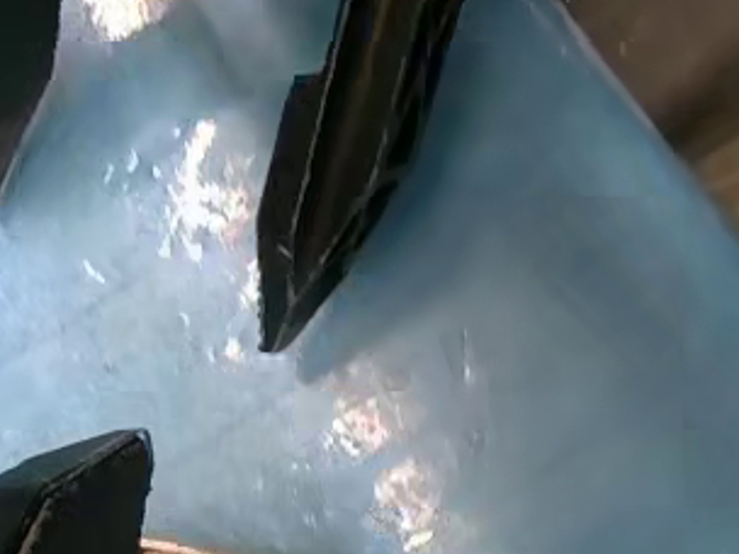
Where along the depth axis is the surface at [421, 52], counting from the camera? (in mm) 149
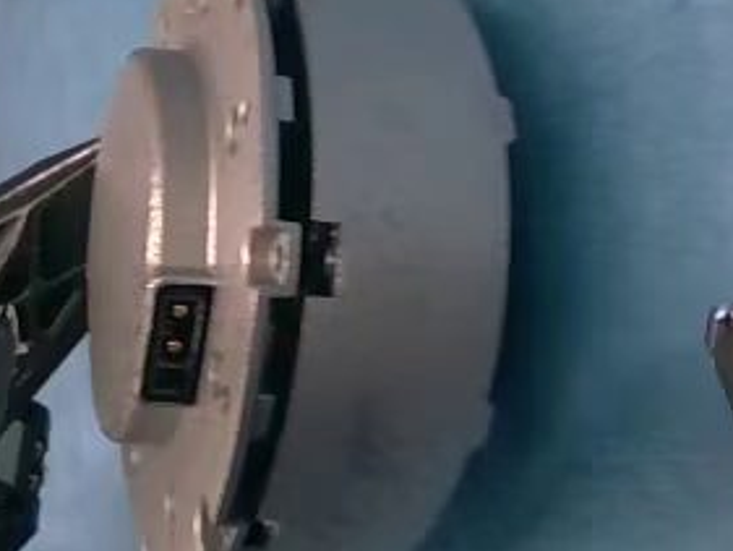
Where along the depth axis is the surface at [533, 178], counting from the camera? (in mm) 141
